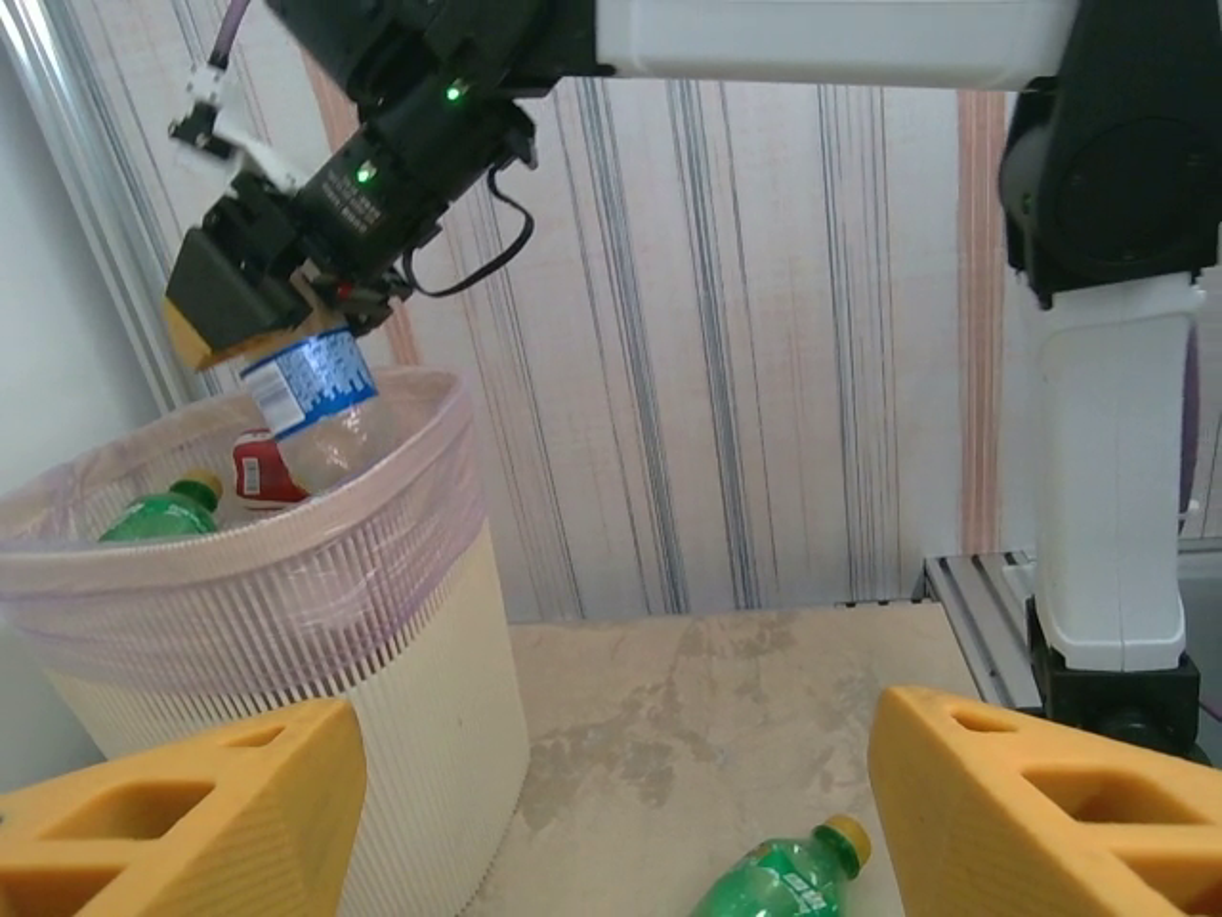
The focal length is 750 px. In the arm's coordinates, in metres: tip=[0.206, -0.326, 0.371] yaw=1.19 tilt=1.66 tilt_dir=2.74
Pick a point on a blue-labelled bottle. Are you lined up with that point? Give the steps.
Blue-labelled bottle: pixel (316, 392)
Spot straight below the gripper: below the image
Offset right in the image ≈ -0.152 m
Offset up in the image ≈ 0.288 m
Image right, in the arm's axes = (cos(yaw), sin(yaw)) = (cos(1.19), sin(1.19)) = (0.372, 0.928)
Image up, in the arm's axes = (-sin(yaw), cos(yaw)) = (-0.928, 0.372)
Move = offset right · image right + offset up · image up = -0.152 · (0.372, 0.928) + 0.288 · (-0.928, 0.372) = (-0.324, -0.034) m
Goal = tip + move = (0.206, -0.326) + (-0.324, -0.034) = (-0.118, -0.360) m
Length of the move = √((-0.324)² + (-0.034)²) = 0.326 m
Lined up (within 0.02 m)? 0.326 ≥ 0.02, so no
